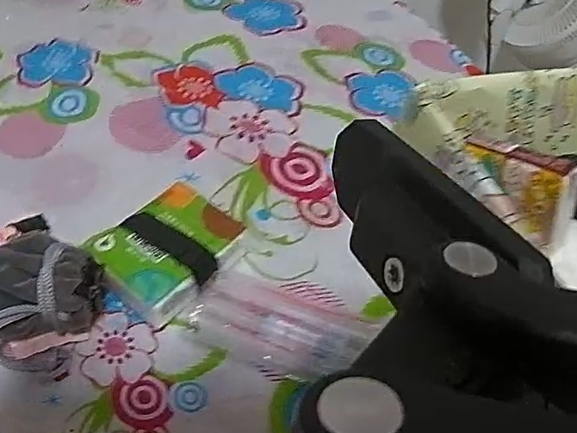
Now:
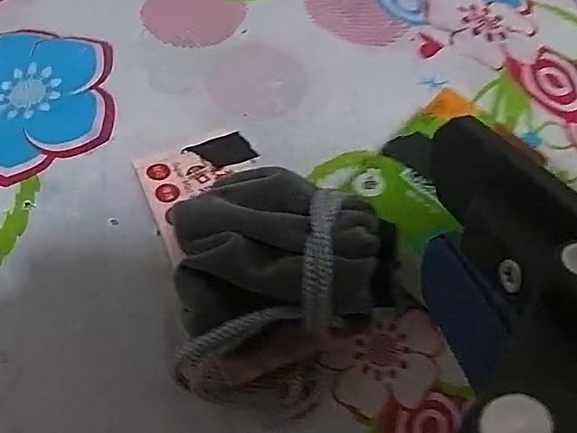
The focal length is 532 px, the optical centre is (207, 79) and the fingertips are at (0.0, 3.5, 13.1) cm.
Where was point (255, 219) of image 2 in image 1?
[18, 257]
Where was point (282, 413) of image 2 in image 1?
[45, 376]
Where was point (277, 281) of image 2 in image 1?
[26, 290]
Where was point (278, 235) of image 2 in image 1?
[30, 266]
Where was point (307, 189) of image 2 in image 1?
[49, 242]
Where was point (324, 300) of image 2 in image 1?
[49, 301]
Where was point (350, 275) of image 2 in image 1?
[61, 287]
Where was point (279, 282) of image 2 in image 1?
[27, 291]
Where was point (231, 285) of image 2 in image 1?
[3, 292]
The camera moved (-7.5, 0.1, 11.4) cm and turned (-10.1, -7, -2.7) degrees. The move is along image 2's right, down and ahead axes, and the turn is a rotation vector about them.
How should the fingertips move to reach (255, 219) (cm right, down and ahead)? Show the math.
Same point in image 1: (18, 257)
Lens distortion: too large to triangulate
Depth by eye ~ 13.4 cm
Right of the camera = (x - centre x) * depth / focal length = (255 - 207) * 13.4 / 532 = 1.2 cm
Down from the camera = (y - centre y) * depth / focal length = (219 - 79) * 13.4 / 532 = 3.5 cm
From the fingertips = (right, down, depth) - fingertips = (1.2, 3.5, 13.4) - (0.0, 3.5, 13.1) = (1.2, 0.0, 0.3) cm
If I closed now, would that point be between the fingertips? yes
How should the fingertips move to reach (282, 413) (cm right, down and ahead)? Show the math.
Same point in image 1: (45, 376)
Lens distortion: too large to triangulate
Depth by eye ~ 13.2 cm
Right of the camera ~ 2.2 cm
Down from the camera ~ 9.8 cm
From the fingertips = (right, down, depth) - fingertips = (2.2, 9.8, 13.2) - (0.0, 3.5, 13.1) = (2.2, 6.3, 0.1) cm
If I closed now, would that point be between the fingertips? no
